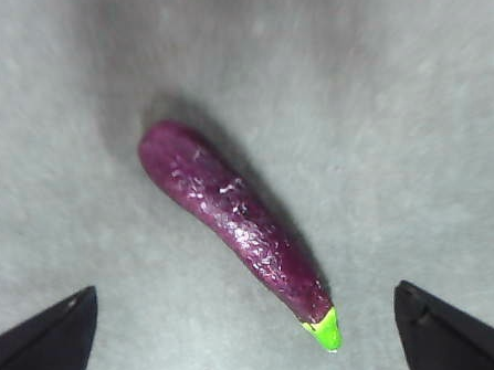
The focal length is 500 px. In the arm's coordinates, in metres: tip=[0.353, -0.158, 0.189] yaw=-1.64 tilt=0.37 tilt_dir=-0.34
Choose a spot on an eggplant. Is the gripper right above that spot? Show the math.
Eggplant: pixel (234, 224)
Going straight down, the gripper lands at: (218, 241)
Error right in the picture ≈ 0.007 m
Error up in the picture ≈ 0.013 m
Picture right, in the arm's axes = (cos(yaw), sin(yaw)) = (cos(-1.64), sin(-1.64)) = (-0.069, -0.998)
Picture up, in the arm's axes = (-sin(yaw), cos(yaw)) = (0.998, -0.069)
Move = error right * picture right + error up * picture up = 0.007 * (-0.069, -0.998) + 0.013 * (0.998, -0.069) = (0.012, -0.008) m
Target = tip + move = (0.353, -0.158) + (0.012, -0.008) = (0.365, -0.166) m
Distance to move = sqrt(0.012^2 + (-0.008)^2) = 0.014 m
Lined up (within 0.02 m)? 0.014 < 0.02, so yes
